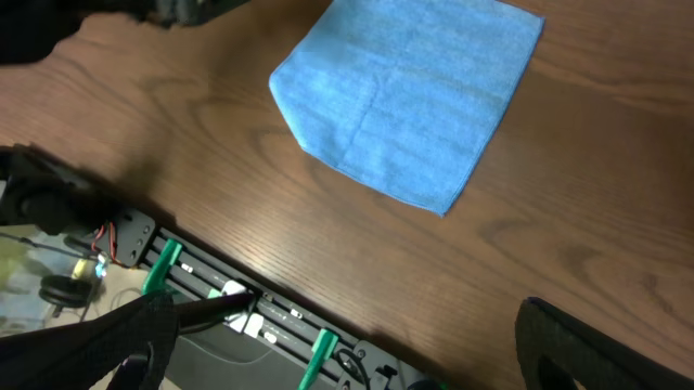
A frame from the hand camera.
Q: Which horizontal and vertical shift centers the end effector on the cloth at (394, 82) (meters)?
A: right: 0.064 and up: 0.011
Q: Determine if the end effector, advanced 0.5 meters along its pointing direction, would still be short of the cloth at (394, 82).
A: Nope
